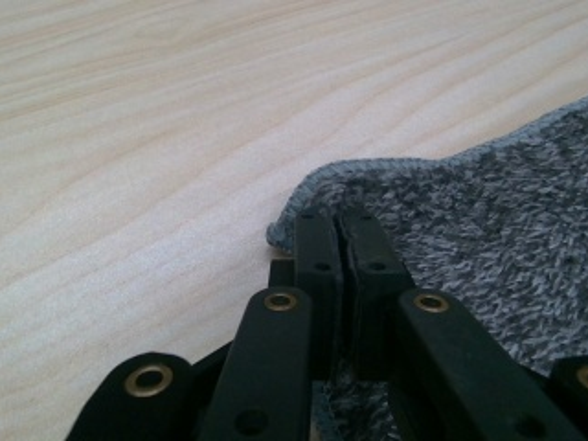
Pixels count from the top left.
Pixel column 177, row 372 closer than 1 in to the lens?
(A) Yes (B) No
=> (B) No
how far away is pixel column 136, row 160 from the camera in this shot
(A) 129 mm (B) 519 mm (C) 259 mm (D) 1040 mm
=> (A) 129 mm
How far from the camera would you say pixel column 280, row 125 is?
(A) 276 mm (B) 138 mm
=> (B) 138 mm
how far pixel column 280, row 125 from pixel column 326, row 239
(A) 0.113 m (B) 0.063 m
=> (B) 0.063 m
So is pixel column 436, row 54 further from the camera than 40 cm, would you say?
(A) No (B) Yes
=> (A) No
